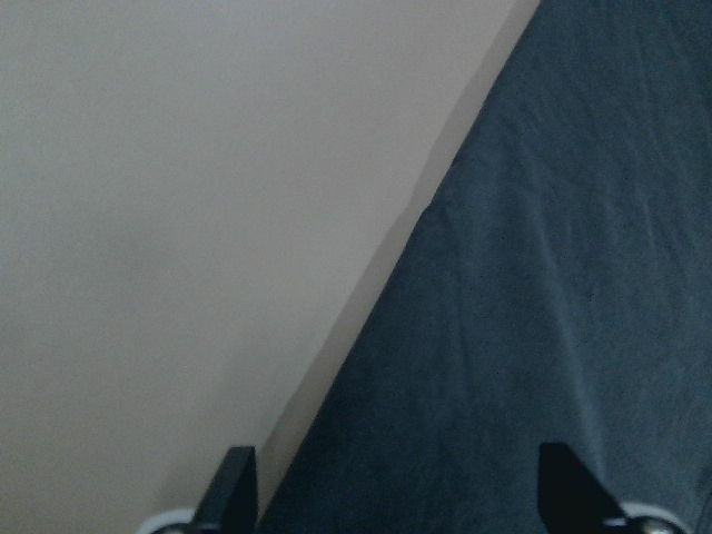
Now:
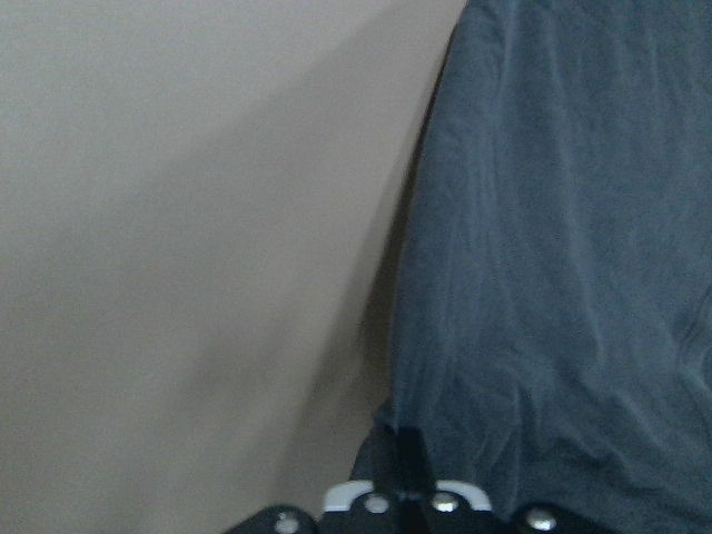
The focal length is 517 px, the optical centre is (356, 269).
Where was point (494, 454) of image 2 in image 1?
out of view
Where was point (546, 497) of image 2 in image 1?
out of view
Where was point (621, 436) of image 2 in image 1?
out of view
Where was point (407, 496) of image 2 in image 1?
on the gripper
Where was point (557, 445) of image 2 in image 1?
out of view
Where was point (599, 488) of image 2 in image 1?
out of view
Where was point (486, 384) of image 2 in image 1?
out of view
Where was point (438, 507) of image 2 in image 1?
out of view
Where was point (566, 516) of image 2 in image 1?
on the gripper
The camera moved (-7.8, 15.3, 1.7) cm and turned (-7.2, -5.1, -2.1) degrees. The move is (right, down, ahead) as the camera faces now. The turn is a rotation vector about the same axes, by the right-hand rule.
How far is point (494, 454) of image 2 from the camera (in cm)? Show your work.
Same point in image 1: out of view, so can't triangulate
Depth ≈ 20.2 cm
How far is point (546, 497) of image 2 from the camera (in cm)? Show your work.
Same point in image 1: out of view, so can't triangulate
Depth ≈ 22.0 cm
